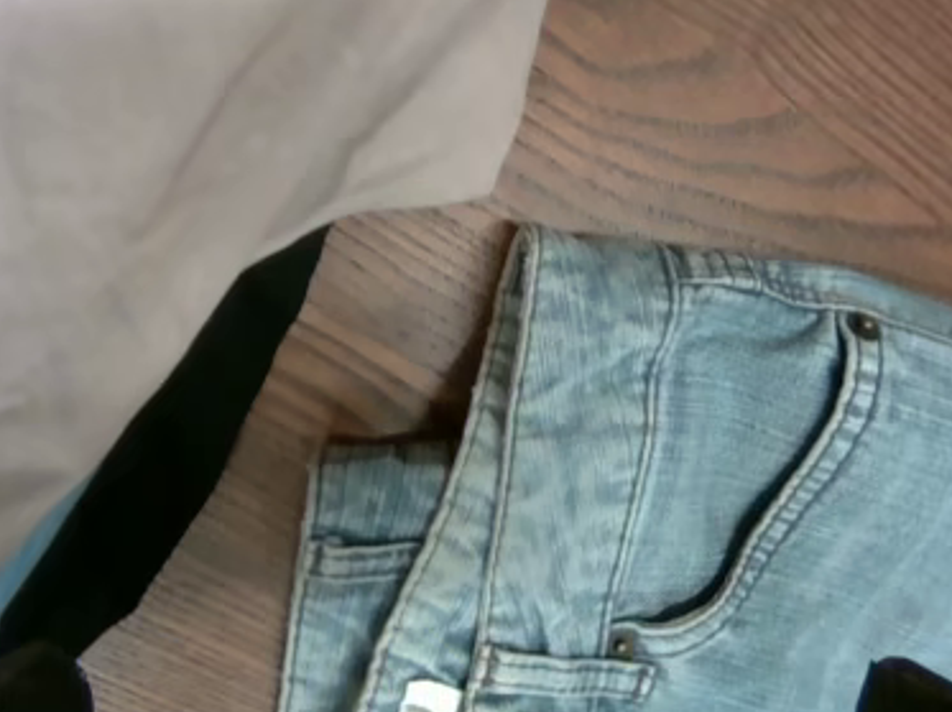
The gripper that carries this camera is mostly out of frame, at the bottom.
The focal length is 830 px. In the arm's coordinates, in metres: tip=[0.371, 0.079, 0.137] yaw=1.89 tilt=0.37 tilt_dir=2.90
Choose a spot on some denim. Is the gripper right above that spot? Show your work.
Denim: at (789, 481)
Where the gripper would land: (367, 447)
Gap right in the picture ≈ 0.116 m
Gap up in the picture ≈ -0.010 m
Picture right, in the arm's axes = (cos(yaw), sin(yaw)) = (cos(1.89), sin(1.89)) = (-0.314, 0.949)
Picture up, in the arm's axes = (-sin(yaw), cos(yaw)) = (-0.949, -0.314)
Move = gap right · picture right + gap up · picture up = 0.116 · (-0.314, 0.949) + (-0.010) · (-0.949, -0.314) = (-0.027, 0.113) m
New position = tip + move = (0.371, 0.079) + (-0.027, 0.113) = (0.344, 0.192) m
Distance to move = √((-0.027)² + 0.113²) = 0.116 m
Lined up (within 0.02 m)? 0.116 ≥ 0.02, so no
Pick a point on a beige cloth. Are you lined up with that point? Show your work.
Beige cloth: at (1, 128)
Where the gripper would land: (367, 447)
Gap right in the picture ≈ -0.078 m
Gap up in the picture ≈ 0.076 m
Picture right, in the arm's axes = (cos(yaw), sin(yaw)) = (cos(1.89), sin(1.89)) = (-0.314, 0.949)
Picture up, in the arm's axes = (-sin(yaw), cos(yaw)) = (-0.949, -0.314)
Move = gap right · picture right + gap up · picture up = -0.078 · (-0.314, 0.949) + 0.076 · (-0.949, -0.314) = (-0.048, -0.098) m
New position = tip + move = (0.371, 0.079) + (-0.048, -0.098) = (0.323, -0.019) m
Distance to move = √((-0.048)² + (-0.098)²) = 0.109 m
Lined up (within 0.02 m)? 0.109 ≥ 0.02, so no
